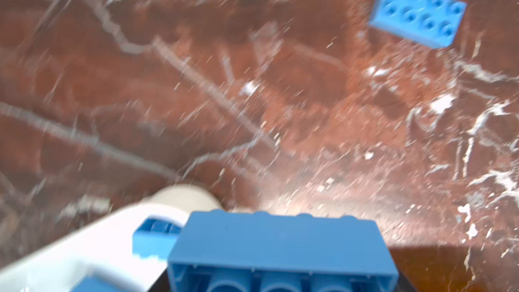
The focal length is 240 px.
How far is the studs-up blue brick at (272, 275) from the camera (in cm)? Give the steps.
True span ≈ 6.4 cm
Edge pixels: (169, 275), (397, 275)
Span in the image = 397 − 169 = 228 px
Distance = focal length × true span / span in the image = 240 × 6.4 / 228 = 6.7 cm
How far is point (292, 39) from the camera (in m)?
0.213
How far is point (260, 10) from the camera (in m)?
0.210
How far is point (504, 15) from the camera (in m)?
0.211
